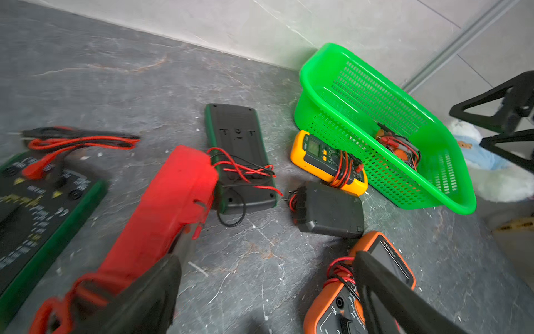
### If the camera may only move in a straight line, which of the small orange multimeter at (331,164) or the orange Victor multimeter at (334,316) is the longer trip to bump?
the small orange multimeter

### With two side-by-side cameras at this spot, which would have the bigger pixel offset between views: the orange Victor multimeter at (334,316) or the small orange multimeter at (331,164)?
the orange Victor multimeter

